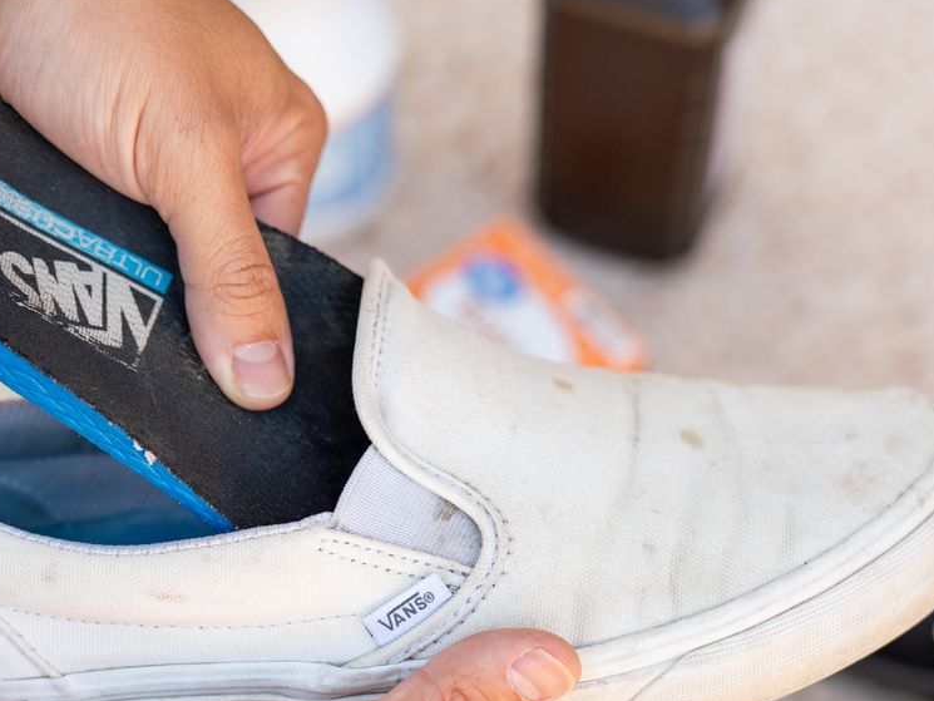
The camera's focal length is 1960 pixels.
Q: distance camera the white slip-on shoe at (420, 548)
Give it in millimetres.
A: roughly 486 millimetres
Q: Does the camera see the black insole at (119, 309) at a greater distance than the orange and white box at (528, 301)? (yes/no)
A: no
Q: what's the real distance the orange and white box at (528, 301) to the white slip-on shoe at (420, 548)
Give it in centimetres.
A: roughly 22.4 centimetres
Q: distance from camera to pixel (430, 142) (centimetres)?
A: roughly 80.0 centimetres
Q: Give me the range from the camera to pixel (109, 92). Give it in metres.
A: roughly 0.512 metres
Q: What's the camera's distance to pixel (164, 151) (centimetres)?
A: roughly 50.8 centimetres
